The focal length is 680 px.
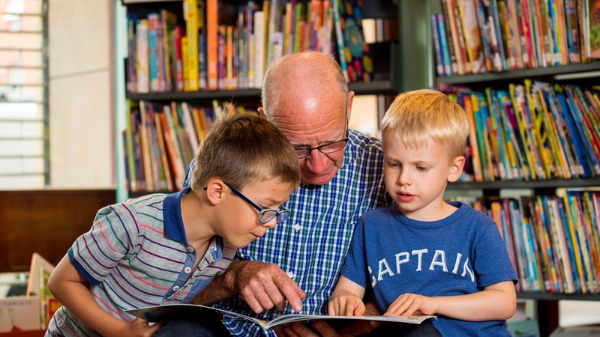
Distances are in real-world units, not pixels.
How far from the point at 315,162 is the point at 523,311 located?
177cm

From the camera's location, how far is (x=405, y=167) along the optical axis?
158 cm

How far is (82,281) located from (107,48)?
3.14m

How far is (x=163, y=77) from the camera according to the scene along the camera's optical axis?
3137 mm

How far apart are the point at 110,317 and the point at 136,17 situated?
2.03m

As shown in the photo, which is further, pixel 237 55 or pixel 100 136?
pixel 100 136

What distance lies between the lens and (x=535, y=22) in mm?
2541

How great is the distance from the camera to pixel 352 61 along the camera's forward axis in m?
2.94

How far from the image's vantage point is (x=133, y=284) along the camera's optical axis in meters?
1.57

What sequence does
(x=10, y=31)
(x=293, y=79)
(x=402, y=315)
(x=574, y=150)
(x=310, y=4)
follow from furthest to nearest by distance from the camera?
(x=10, y=31)
(x=310, y=4)
(x=574, y=150)
(x=293, y=79)
(x=402, y=315)

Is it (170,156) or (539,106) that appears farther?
(170,156)

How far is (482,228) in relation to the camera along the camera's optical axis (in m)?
1.56

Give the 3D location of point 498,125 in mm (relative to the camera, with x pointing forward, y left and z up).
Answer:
(2625, -763, 166)

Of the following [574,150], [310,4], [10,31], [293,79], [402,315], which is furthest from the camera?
[10,31]

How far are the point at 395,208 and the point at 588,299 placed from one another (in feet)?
3.94

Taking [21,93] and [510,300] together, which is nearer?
[510,300]

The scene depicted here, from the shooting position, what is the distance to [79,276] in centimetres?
152

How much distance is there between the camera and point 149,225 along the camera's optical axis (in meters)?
1.54

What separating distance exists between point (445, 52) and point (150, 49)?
134 centimetres

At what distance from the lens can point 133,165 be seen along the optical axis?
3.19 meters

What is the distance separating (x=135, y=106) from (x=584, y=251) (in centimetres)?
205

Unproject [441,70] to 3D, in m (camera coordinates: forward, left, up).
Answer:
(2.72, -0.56, 0.39)

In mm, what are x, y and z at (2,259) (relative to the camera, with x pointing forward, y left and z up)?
(3785, 1648, -505)
